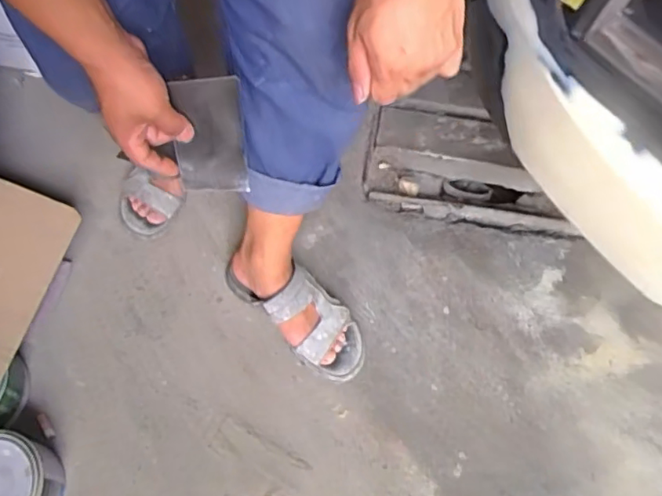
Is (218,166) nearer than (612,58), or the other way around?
(612,58)

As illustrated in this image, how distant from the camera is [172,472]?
0.732 metres

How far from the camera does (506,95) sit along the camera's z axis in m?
0.614

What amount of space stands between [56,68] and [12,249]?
0.325 meters

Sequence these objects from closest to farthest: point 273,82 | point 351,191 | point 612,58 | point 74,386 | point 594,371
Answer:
point 612,58, point 273,82, point 74,386, point 594,371, point 351,191

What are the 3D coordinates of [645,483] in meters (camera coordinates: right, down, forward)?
(0.430, 0.325, 0.791)

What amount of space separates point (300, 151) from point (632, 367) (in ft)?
2.021

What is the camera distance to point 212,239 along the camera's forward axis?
3.002ft

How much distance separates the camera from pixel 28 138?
1.011 meters

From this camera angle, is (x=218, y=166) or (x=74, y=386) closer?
(x=218, y=166)

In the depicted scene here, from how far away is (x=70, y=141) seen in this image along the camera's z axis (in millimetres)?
1071

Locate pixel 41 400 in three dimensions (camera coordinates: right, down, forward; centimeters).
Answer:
(-42.4, 22.3, 76.0)

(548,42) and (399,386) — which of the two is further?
(399,386)

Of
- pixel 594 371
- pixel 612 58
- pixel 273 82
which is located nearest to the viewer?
pixel 612 58

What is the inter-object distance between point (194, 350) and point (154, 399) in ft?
0.301

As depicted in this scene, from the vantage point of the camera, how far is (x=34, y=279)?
743 millimetres

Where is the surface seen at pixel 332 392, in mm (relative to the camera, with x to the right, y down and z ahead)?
(-1, 213, 808)

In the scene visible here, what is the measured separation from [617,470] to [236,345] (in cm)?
56.6

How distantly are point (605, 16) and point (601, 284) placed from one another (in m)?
0.583

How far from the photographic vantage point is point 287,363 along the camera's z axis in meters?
0.823

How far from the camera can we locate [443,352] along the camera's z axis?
85.5cm

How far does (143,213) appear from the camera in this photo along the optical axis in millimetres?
884

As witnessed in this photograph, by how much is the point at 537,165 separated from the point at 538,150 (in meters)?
0.017
